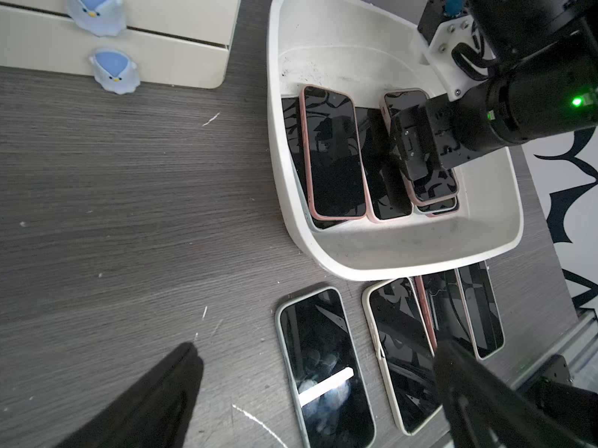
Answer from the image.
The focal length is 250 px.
1. Give an estimate of the distance between the surface at (380, 182) and the laid-out phone at (325, 384). [millimetres]
222 mm
2. The laid-out phone at (325, 384) is how far from the camera? [millimetres]
246 mm
3. depth of the surface at (156, 255)
[millimetres]
214 mm
4. distance from the surface at (168, 389) to the surface at (541, 266)? [millimetres]
649 mm
5. Depth-wise, which is further back, the surface at (206, 341) or the surface at (547, 258)?
The surface at (547, 258)
